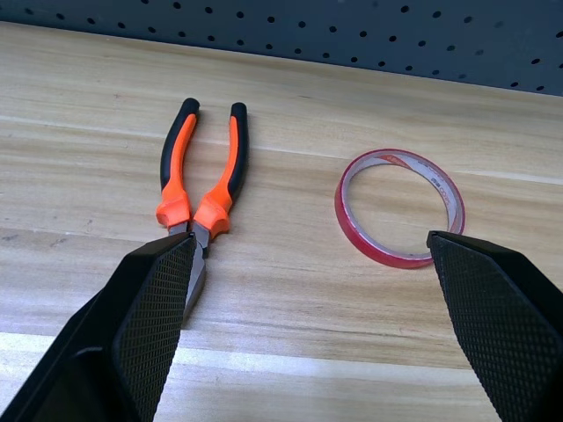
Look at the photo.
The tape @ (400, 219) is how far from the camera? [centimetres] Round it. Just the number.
24
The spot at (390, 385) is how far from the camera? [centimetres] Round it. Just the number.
19
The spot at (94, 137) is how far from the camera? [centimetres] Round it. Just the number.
24
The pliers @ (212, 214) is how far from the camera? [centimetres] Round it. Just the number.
21
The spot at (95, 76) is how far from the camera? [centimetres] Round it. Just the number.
27
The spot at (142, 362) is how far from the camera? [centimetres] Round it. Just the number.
6
